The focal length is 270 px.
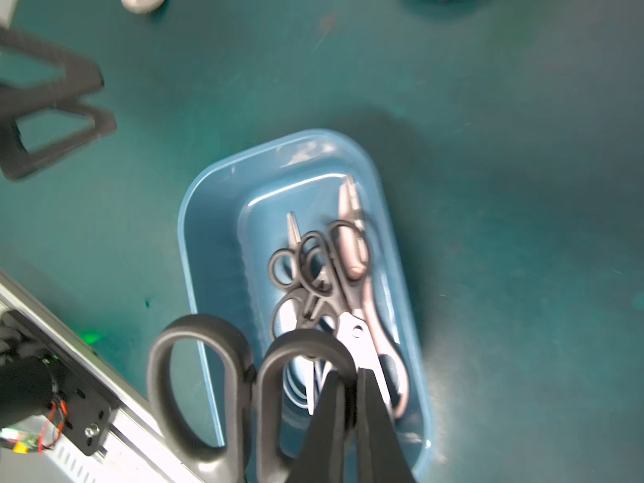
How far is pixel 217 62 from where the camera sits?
290mm

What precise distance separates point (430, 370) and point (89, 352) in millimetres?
377

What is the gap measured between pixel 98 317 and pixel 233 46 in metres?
0.324

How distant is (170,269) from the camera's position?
0.991 ft

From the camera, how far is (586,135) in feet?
0.679

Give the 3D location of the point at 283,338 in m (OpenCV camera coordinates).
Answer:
(-0.012, 0.030, 0.089)

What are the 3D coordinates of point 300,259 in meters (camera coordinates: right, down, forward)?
(-0.019, 0.015, 0.251)

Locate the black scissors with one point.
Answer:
(202, 397)

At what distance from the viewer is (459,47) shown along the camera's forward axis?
23.1cm

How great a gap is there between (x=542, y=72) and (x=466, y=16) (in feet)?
0.259

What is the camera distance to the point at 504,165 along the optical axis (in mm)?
221

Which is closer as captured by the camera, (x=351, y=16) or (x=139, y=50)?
(x=351, y=16)

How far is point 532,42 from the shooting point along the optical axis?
8.55 inches

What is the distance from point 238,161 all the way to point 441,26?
21.0 cm

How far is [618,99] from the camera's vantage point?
7.96 inches

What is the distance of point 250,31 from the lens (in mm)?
281

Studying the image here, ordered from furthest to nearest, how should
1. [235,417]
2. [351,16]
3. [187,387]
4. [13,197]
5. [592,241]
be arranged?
[13,197] → [187,387] → [351,16] → [592,241] → [235,417]

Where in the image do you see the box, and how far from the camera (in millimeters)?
(197, 259), 230 millimeters

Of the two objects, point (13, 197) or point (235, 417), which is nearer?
point (235, 417)
